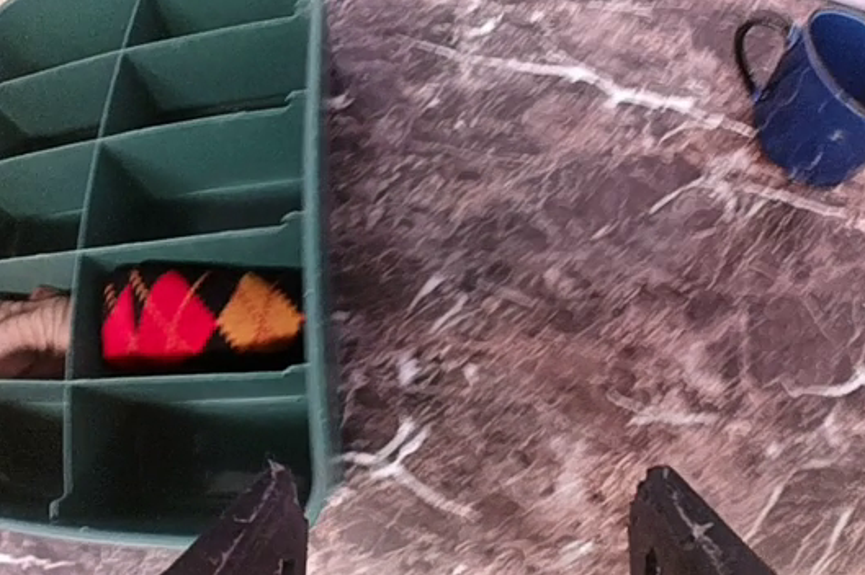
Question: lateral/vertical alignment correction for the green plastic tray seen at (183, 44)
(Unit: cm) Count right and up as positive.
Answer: [-15.2, +7.2]

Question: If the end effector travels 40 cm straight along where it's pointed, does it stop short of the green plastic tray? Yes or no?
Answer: no

